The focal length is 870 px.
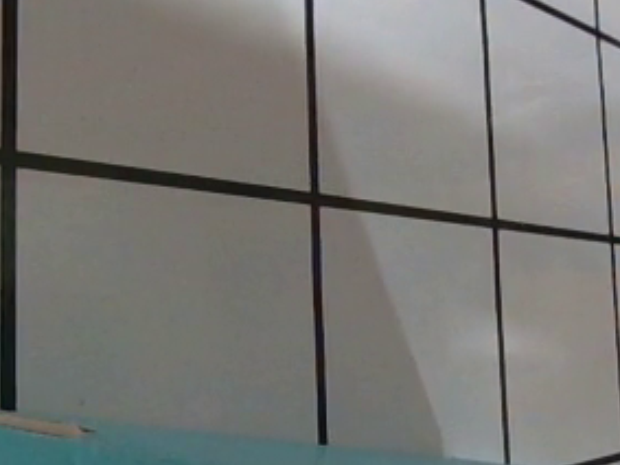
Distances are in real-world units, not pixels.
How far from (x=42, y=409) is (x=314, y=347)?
0.090 meters

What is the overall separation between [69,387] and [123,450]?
10.3 centimetres

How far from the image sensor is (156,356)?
220 mm

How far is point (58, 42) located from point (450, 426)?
185 millimetres

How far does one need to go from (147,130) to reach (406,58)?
118 millimetres

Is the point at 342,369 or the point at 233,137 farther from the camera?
the point at 342,369

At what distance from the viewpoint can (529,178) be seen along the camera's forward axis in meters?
0.361

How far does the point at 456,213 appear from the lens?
321mm

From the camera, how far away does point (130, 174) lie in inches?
8.69

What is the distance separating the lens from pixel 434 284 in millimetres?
307

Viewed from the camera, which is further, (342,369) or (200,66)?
(342,369)

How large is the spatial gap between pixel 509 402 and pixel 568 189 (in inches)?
4.15

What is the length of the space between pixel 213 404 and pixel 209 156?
6.7 centimetres

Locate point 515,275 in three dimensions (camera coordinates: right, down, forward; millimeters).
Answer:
(82, 17, 345)

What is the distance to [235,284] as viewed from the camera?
0.791ft

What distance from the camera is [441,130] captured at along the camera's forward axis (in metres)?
0.320

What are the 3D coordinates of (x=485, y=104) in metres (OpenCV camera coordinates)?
(0.069, -0.050, 0.342)

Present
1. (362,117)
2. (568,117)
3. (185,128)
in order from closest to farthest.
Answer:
(185,128)
(362,117)
(568,117)

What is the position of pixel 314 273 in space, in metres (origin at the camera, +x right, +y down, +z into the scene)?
(0.001, 0.012, 0.264)

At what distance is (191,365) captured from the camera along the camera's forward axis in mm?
227

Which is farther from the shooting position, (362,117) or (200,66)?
(362,117)

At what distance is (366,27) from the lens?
295mm

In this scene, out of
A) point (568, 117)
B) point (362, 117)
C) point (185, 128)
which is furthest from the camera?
point (568, 117)
